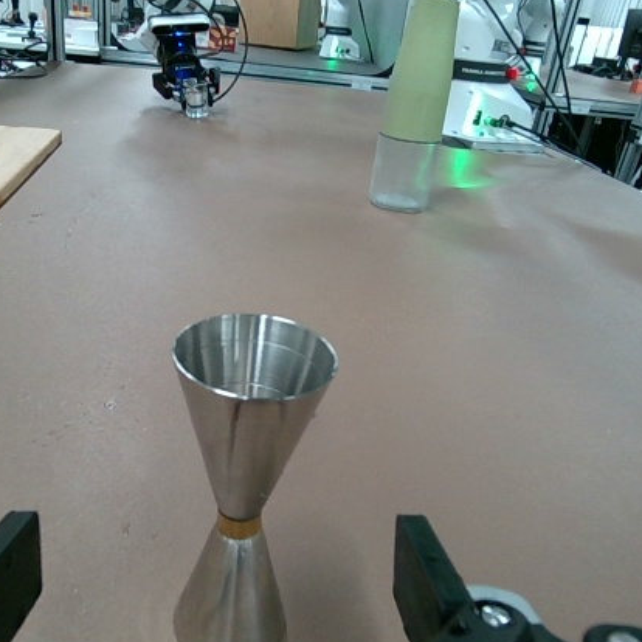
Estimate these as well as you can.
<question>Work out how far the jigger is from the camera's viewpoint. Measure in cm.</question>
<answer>18.9 cm</answer>
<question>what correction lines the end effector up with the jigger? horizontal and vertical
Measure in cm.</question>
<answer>right by 1.0 cm / up by 3.7 cm</answer>
